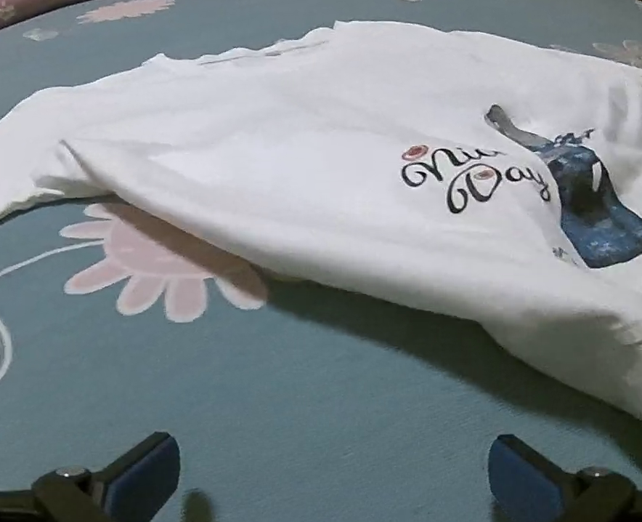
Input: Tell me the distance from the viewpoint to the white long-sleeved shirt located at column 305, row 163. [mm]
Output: 278mm.
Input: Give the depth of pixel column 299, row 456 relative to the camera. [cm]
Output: 17.6cm.
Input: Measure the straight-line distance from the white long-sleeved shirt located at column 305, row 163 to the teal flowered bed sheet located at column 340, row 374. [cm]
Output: 12.1cm.
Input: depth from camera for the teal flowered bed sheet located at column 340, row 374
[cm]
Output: 20.3cm.
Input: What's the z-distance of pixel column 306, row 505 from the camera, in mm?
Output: 162mm.
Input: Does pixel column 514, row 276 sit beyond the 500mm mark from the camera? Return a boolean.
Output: False
